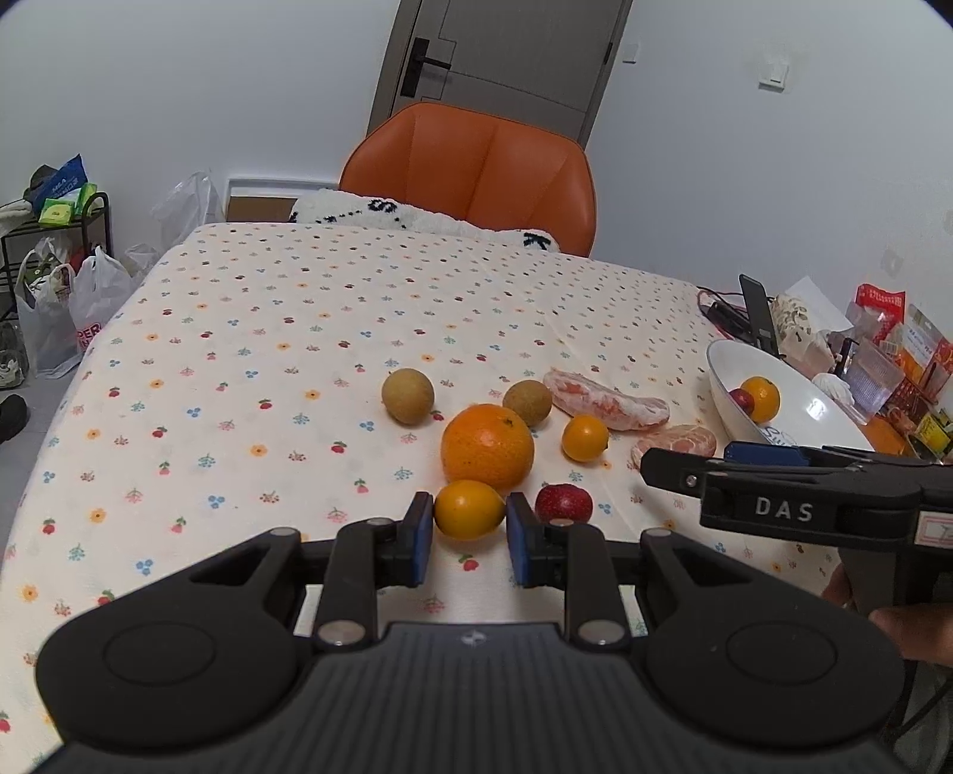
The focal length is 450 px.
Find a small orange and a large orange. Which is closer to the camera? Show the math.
Small orange: at (584, 436), depth ≈ 22.6 cm
Large orange: at (488, 445), depth ≈ 18.1 cm
Compare the depths: 18.1 < 22.6
Closer to the camera: large orange
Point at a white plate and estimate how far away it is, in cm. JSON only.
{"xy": [809, 417], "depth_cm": 34.2}
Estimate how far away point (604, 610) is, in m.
0.066
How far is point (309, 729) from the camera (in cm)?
3.9
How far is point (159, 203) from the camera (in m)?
1.050
